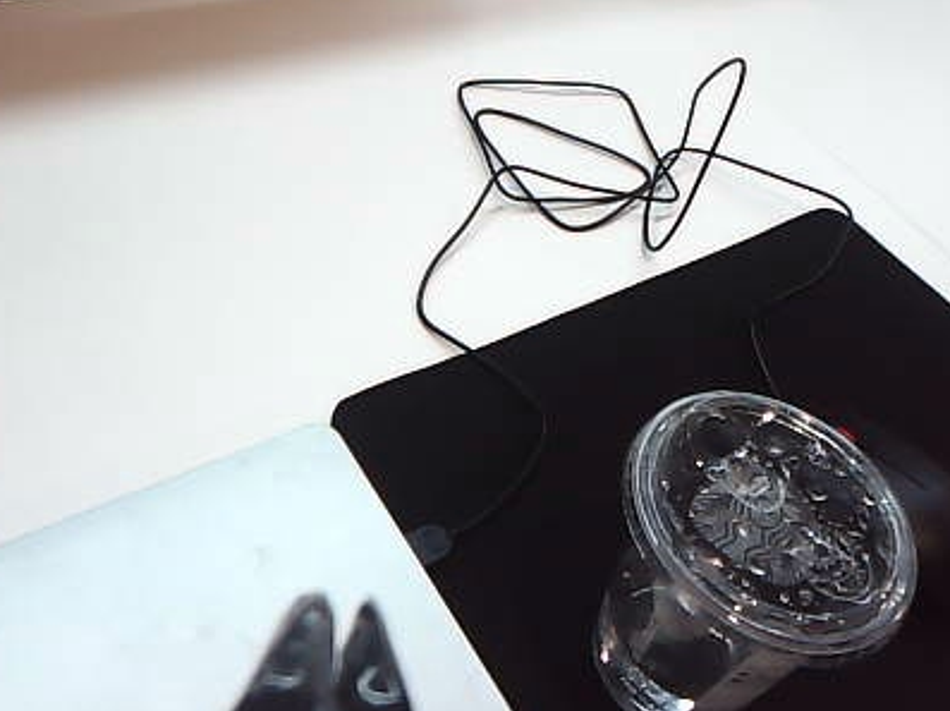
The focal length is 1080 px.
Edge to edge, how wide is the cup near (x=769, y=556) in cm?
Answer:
About 11 centimetres across.
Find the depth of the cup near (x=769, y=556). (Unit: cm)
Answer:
It's 34 centimetres away.
